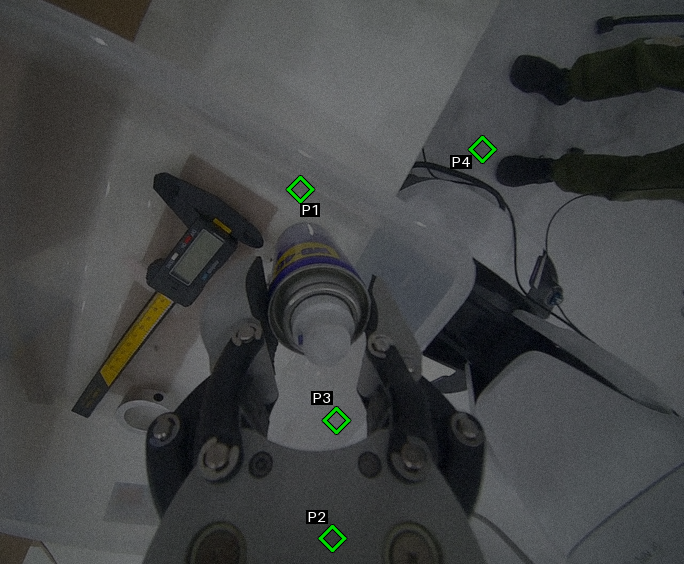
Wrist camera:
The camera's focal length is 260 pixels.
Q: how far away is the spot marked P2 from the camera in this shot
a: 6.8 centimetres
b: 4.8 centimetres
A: b
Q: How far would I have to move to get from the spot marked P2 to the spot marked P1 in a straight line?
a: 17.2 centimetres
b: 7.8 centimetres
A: a
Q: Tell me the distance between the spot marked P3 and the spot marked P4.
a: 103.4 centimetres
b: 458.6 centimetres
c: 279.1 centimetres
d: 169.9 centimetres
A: a
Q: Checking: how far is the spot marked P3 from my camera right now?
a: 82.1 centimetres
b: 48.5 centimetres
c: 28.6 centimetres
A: c
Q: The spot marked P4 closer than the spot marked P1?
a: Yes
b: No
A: b
